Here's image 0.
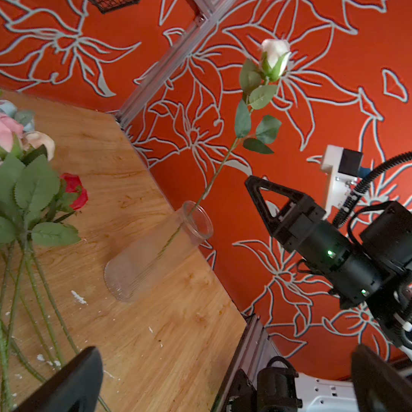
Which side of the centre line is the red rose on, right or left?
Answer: Left
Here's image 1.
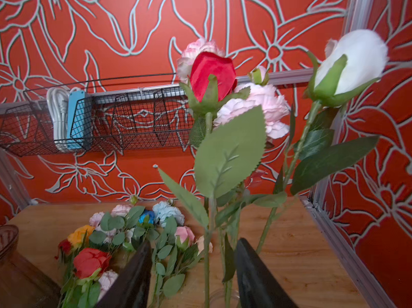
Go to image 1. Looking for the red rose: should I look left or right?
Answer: Left
